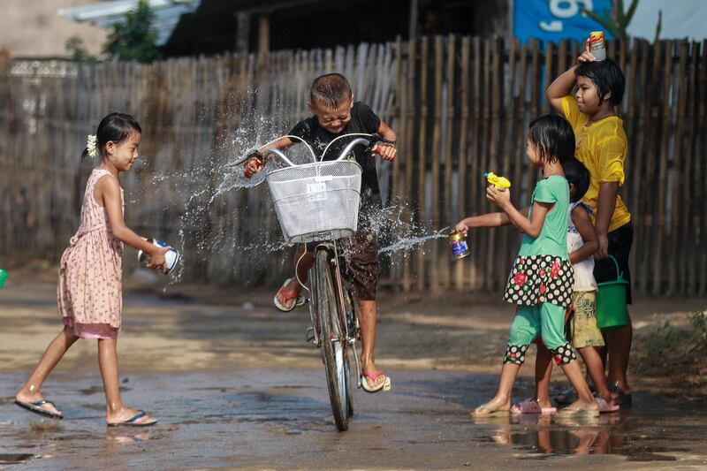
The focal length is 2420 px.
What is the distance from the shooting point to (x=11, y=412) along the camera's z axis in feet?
45.2

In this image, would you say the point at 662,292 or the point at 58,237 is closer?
the point at 662,292

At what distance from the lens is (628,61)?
24468mm

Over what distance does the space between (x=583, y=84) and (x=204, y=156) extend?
52.0 ft

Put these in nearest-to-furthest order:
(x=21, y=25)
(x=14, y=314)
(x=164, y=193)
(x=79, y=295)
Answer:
1. (x=79, y=295)
2. (x=14, y=314)
3. (x=164, y=193)
4. (x=21, y=25)

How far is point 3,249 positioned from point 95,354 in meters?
18.6

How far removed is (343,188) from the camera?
11.5m

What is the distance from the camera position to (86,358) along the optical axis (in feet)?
60.2

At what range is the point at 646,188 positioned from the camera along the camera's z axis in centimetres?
2463

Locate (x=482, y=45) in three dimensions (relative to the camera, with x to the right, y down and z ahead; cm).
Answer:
(133, -197, 2509)

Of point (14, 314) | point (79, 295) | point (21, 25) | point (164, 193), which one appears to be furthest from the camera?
point (21, 25)

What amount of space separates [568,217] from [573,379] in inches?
34.2

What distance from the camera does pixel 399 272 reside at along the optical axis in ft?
83.6

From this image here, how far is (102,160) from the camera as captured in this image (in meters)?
13.2

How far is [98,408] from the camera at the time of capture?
46.2 feet

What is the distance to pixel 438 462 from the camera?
1040 cm

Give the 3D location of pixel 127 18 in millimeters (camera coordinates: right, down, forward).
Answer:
(-3936, -3790, 42178)

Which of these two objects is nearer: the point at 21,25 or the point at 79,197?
the point at 79,197

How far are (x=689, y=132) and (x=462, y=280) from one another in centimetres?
285

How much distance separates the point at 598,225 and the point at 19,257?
909 inches

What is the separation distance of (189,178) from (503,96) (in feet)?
18.8

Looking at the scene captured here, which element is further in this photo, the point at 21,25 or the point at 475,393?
the point at 21,25

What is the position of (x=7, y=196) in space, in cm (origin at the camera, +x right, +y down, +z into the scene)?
(-526, -59, 3675)
